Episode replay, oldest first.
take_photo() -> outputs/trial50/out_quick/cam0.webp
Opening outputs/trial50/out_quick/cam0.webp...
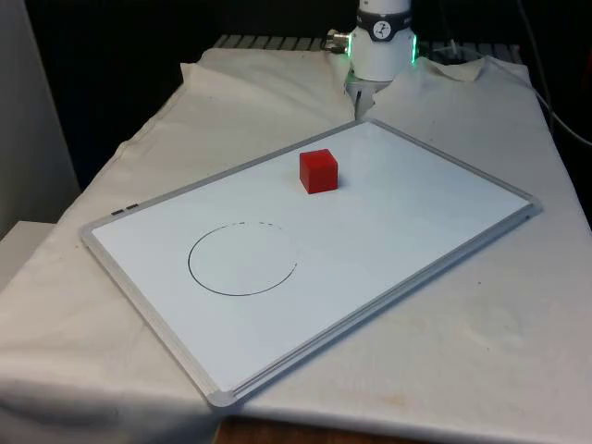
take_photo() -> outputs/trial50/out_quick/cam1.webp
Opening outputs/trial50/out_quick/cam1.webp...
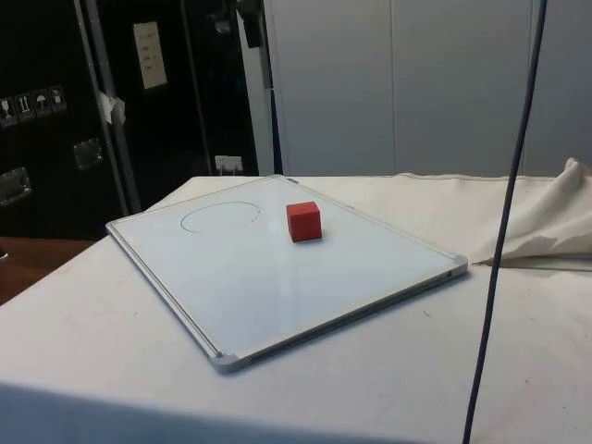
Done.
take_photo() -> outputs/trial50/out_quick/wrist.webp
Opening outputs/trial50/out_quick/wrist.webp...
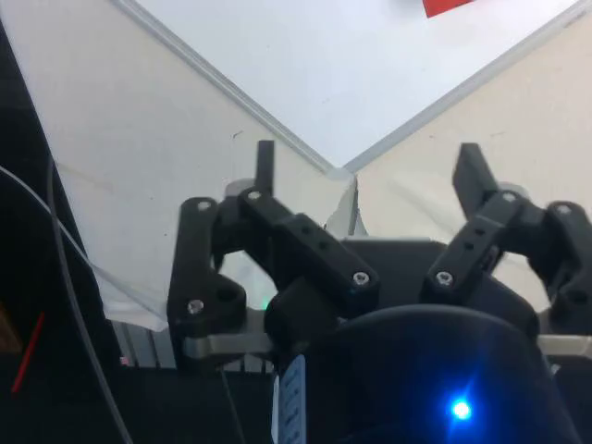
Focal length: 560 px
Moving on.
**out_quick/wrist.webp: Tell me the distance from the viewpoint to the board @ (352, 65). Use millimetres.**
579 millimeters

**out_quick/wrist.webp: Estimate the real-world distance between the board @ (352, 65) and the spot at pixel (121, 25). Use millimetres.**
231 millimeters

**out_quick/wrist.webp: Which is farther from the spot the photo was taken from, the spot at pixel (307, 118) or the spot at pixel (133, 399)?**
the spot at pixel (133, 399)

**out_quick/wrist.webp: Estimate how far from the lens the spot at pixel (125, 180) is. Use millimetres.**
711 millimeters

